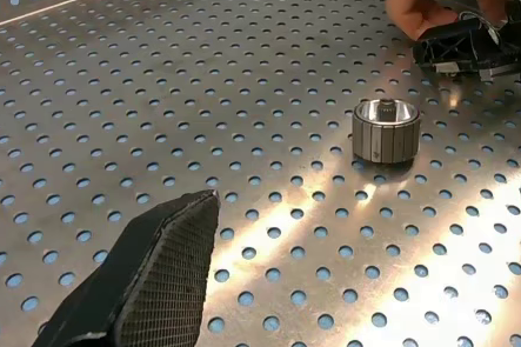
Prompt: Across, is the metal roller bigger than 68 mm? Return JSON.
Response: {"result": false}

